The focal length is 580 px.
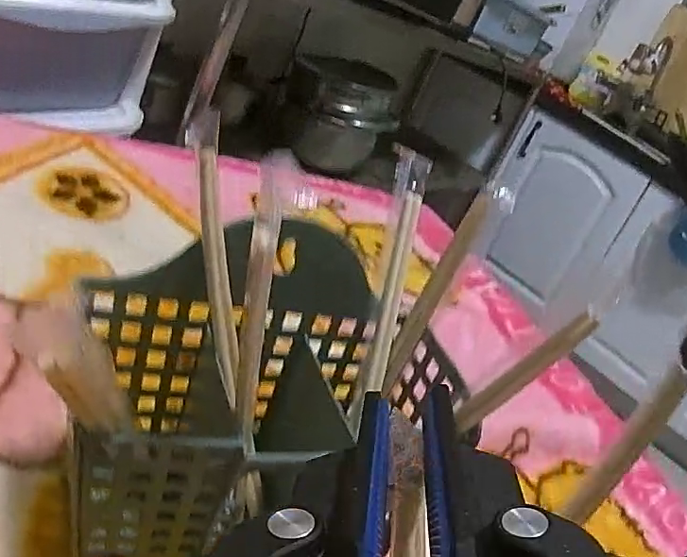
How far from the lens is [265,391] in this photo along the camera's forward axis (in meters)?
0.29

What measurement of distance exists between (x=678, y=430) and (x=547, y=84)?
45.25 inches

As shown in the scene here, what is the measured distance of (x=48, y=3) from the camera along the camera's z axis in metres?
0.55

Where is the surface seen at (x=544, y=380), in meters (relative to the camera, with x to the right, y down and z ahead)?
(0.201, 0.104, 0.556)

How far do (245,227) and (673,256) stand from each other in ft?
5.20

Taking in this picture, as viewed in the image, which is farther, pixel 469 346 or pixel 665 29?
pixel 665 29

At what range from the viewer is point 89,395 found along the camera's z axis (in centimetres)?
14.9

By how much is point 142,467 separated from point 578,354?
175.8 cm

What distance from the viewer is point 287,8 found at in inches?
50.28

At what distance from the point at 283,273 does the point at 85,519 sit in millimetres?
138

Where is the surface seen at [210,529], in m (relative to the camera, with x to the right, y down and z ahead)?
(-0.060, 0.109, 0.235)

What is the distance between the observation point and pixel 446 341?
54.3 cm

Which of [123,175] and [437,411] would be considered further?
[123,175]

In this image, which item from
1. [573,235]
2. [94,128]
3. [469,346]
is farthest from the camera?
[573,235]

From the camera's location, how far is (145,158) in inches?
23.70

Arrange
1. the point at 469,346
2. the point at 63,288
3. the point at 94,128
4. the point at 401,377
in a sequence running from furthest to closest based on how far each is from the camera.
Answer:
the point at 94,128
the point at 469,346
the point at 63,288
the point at 401,377

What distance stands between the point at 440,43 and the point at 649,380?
47.19 inches

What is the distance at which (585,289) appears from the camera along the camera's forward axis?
1680mm

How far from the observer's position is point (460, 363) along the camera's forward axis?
520 millimetres

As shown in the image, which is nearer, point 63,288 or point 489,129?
point 63,288

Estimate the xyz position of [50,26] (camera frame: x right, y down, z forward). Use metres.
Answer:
(-0.344, -0.286, 0.568)

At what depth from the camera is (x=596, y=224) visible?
1.62 meters

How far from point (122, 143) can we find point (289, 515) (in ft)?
1.98
